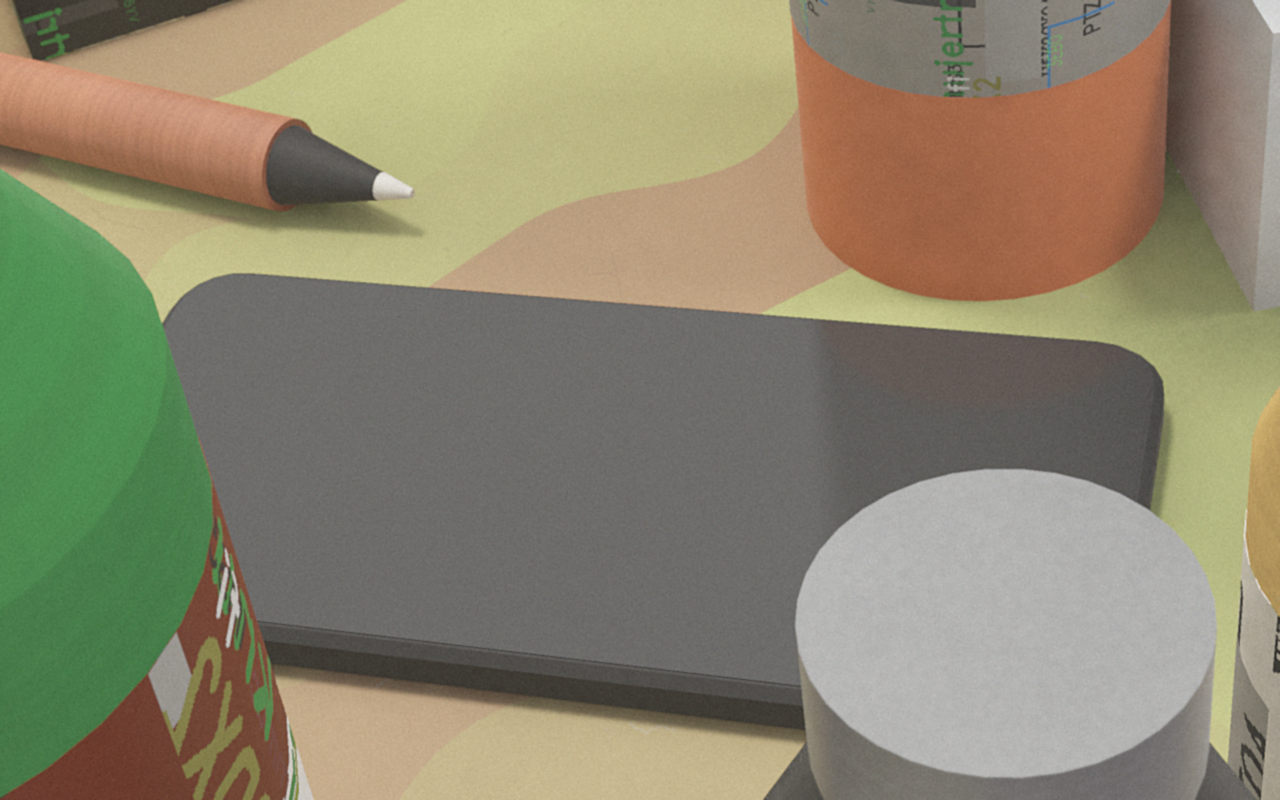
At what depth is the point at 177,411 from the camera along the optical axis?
21.5 cm

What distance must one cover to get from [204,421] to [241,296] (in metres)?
0.03

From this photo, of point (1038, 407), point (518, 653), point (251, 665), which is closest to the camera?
point (251, 665)

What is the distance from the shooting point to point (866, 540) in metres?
0.19

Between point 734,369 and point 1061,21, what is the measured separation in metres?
0.07

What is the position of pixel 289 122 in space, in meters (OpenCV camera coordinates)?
(-0.061, -0.048, 0.429)

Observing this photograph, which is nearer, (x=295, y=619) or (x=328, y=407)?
(x=295, y=619)

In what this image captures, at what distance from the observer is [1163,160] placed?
0.41 metres

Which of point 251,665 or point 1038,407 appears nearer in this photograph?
point 251,665

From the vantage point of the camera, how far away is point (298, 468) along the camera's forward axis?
14.74 inches

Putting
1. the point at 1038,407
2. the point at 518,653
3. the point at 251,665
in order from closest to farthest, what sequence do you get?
the point at 251,665, the point at 518,653, the point at 1038,407

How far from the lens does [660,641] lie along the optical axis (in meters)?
0.34

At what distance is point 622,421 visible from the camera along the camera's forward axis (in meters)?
0.37

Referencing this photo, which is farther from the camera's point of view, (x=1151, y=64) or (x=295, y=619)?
(x=1151, y=64)

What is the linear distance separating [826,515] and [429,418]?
65 millimetres

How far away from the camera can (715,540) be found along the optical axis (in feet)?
1.16

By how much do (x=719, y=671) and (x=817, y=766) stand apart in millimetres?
152

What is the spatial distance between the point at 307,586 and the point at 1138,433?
0.12 m

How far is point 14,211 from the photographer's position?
0.21 m

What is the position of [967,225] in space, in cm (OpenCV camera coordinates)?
(5.1, -2.7, 38.8)

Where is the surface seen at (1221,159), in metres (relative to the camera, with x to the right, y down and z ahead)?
(0.092, -0.038, 0.391)

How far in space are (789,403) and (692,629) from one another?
0.154 feet

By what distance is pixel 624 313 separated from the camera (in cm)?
39.3
